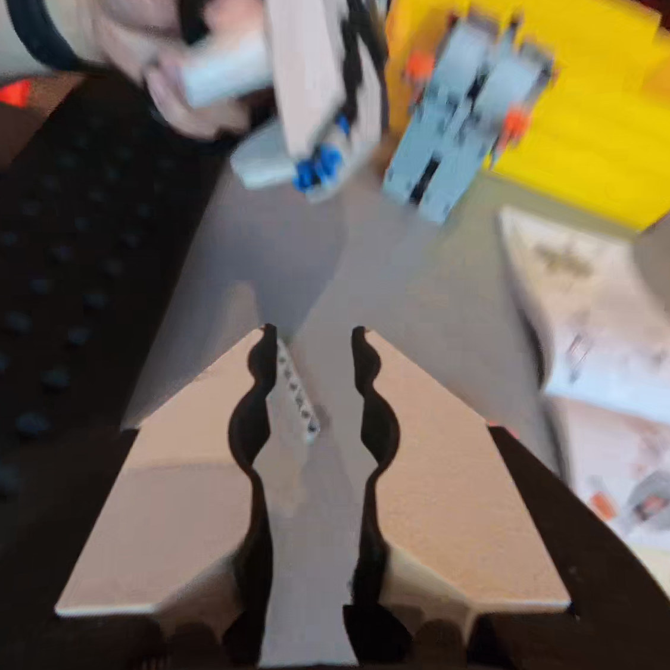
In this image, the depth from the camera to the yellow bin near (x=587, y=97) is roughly 381 millimetres.
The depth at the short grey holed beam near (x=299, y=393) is 240 millimetres.
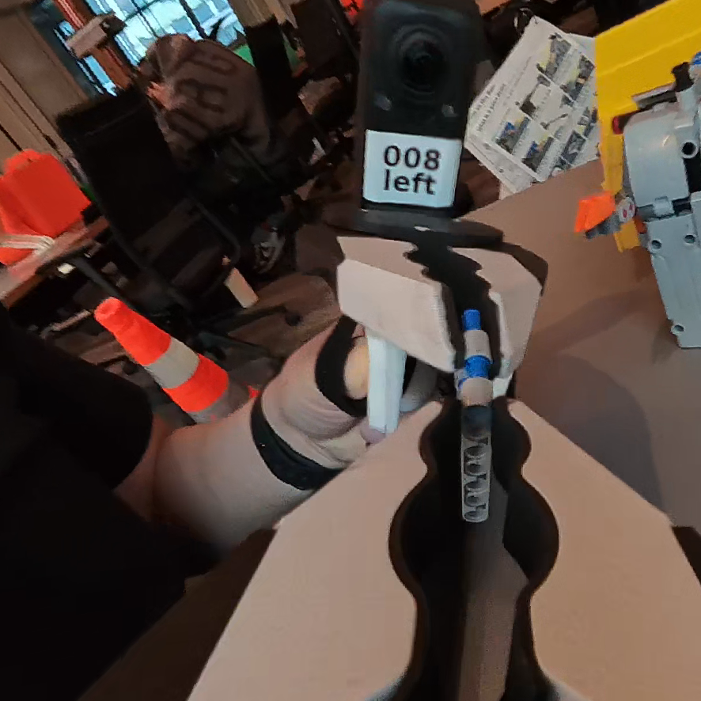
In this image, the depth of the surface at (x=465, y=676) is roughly 223 millimetres.
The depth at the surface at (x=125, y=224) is 2357 millimetres.
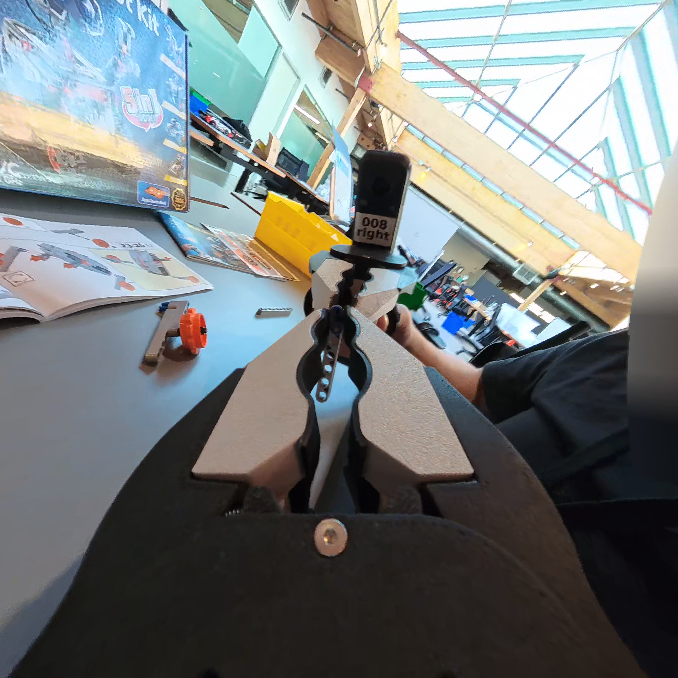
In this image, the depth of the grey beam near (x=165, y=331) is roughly 238 millimetres.
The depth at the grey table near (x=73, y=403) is 165 millimetres.
